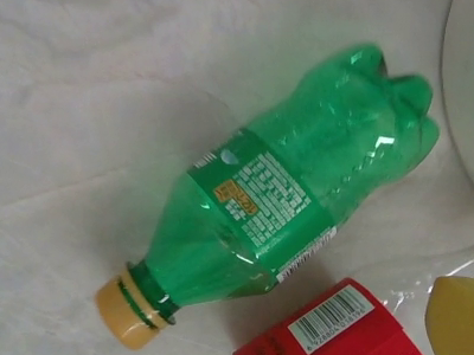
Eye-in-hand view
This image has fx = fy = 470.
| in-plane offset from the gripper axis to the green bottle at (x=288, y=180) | 3.4 cm to the right; 2.3 cm down. |
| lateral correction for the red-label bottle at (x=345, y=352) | 5.7 cm to the right. |
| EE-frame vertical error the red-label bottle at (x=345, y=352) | 8.5 cm down. |
